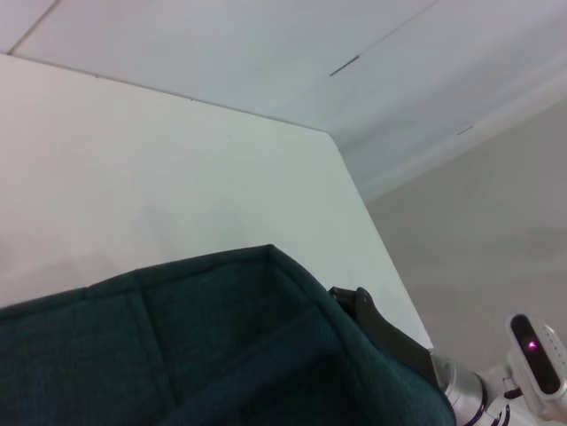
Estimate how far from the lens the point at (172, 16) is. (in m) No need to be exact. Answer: Close to 0.45 m.
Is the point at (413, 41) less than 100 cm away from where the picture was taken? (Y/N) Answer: Y
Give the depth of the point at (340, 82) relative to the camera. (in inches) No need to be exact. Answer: Approximately 29 in.
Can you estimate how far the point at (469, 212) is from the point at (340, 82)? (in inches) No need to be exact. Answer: About 39 in.
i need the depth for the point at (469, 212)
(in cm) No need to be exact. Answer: About 157 cm from the camera.
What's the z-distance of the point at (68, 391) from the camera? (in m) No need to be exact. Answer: It's about 0.31 m away.
